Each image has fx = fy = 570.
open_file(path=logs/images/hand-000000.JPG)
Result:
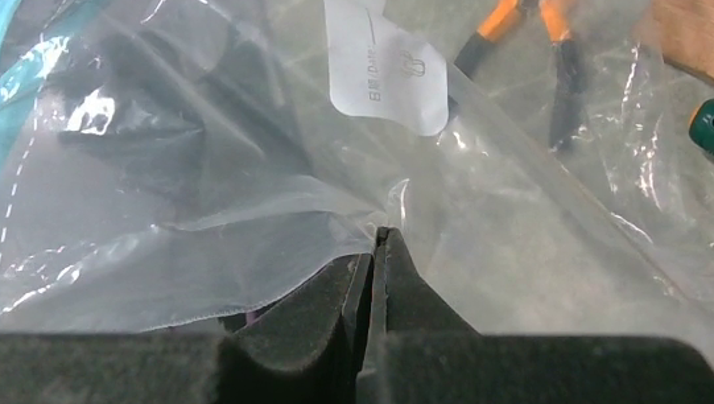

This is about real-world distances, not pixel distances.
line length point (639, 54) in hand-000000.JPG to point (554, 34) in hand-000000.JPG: 5.1 cm
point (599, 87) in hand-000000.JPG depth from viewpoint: 29.5 cm
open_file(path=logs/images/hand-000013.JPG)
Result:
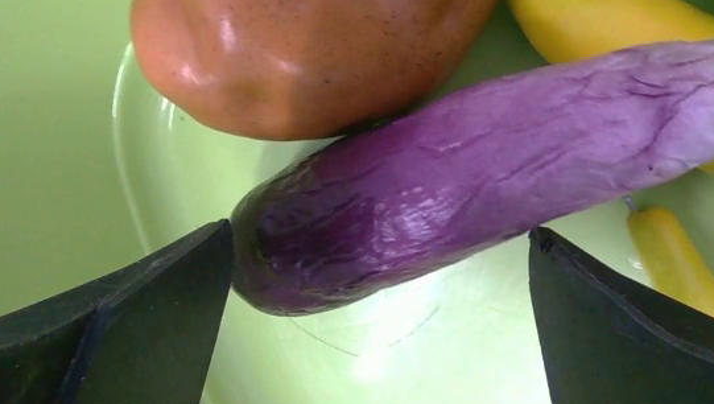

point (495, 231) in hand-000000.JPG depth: 32.6 cm
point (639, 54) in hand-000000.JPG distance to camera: 28.0 cm
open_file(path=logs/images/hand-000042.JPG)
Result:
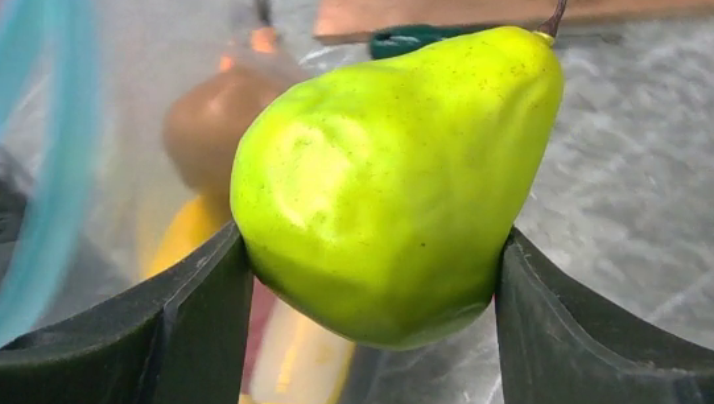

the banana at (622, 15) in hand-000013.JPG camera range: 11.9 cm
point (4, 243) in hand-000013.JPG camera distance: 17.6 cm
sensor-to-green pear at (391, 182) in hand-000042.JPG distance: 11.4 cm
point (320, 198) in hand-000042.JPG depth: 11.6 cm
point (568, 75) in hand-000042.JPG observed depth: 33.1 cm
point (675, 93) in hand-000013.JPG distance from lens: 9.5 cm
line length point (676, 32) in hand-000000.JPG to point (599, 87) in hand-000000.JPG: 4.6 cm
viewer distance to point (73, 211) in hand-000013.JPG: 19.1 cm
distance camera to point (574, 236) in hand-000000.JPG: 29.6 cm
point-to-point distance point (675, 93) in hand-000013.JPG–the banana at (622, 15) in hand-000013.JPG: 3.2 cm
